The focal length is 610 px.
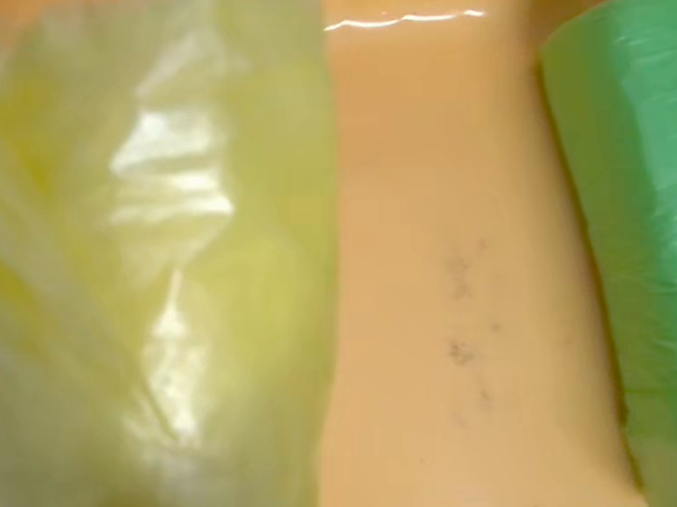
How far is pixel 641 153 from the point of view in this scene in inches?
7.79

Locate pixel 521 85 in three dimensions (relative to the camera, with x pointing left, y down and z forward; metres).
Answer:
(-0.056, -0.052, 0.223)

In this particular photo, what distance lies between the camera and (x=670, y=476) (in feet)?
0.641

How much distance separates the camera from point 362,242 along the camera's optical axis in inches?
7.90

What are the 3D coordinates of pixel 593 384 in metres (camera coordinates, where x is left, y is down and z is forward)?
(-0.075, 0.038, 0.217)

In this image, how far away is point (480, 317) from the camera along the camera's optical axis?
8.23 inches

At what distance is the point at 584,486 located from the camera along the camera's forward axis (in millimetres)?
211

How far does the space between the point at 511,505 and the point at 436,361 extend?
4.6cm

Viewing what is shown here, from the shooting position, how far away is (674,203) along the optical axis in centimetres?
19.5

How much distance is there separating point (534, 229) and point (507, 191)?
14 millimetres

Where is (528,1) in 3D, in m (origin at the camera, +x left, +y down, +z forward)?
(-0.059, -0.078, 0.225)

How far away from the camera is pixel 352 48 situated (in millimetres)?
211

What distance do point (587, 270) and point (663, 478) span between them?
0.059 metres

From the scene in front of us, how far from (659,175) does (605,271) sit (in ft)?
0.094

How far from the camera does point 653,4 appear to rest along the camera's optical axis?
203 millimetres

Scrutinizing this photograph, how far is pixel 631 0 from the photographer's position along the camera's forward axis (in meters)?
0.204

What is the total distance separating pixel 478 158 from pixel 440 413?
0.078m
